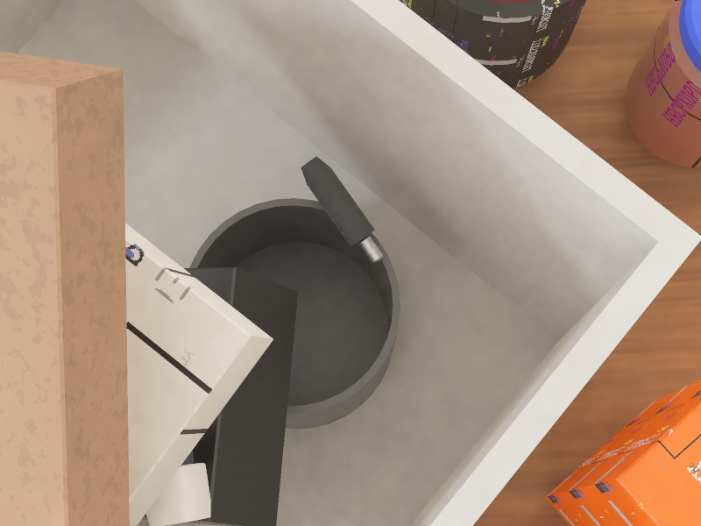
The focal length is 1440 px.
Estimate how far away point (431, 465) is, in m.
0.643
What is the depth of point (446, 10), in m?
0.592
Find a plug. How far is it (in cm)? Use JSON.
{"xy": [340, 207], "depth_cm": 57.3}
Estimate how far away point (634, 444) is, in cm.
52.7
